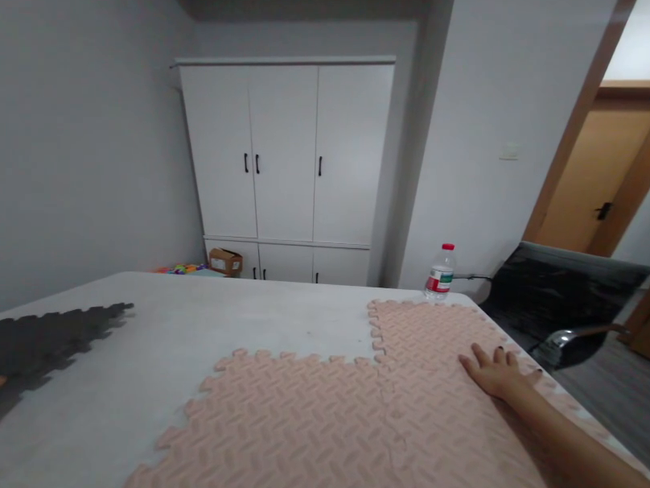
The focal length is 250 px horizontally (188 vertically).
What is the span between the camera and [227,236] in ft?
5.725

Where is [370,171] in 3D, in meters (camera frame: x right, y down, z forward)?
(0.255, -0.530, 1.418)

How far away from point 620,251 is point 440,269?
369.2 centimetres

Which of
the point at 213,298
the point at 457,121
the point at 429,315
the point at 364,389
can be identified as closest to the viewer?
the point at 364,389

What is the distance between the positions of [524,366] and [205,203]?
5.951 feet

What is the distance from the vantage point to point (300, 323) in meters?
0.605

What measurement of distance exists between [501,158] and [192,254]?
203.3 centimetres

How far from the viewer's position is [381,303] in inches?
28.24

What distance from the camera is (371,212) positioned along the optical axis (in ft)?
4.923

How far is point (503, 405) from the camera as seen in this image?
35.4cm

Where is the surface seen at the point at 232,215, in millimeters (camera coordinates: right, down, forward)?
(-608, -240, 1679)

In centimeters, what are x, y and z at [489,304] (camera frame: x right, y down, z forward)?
(92.0, 44.5, 135.0)

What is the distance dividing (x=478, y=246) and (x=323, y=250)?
2.947 ft

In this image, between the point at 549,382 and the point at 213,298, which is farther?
the point at 213,298

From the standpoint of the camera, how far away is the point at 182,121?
148.9 centimetres

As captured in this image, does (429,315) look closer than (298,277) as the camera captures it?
Yes

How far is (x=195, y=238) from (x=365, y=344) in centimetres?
165.3

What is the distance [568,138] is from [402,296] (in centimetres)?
127.0

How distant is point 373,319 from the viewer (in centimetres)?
62.3

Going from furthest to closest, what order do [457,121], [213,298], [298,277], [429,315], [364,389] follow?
[298,277], [457,121], [213,298], [429,315], [364,389]

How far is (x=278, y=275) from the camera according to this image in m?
1.782

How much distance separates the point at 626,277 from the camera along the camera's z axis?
85.0 centimetres

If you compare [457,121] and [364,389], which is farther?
[457,121]
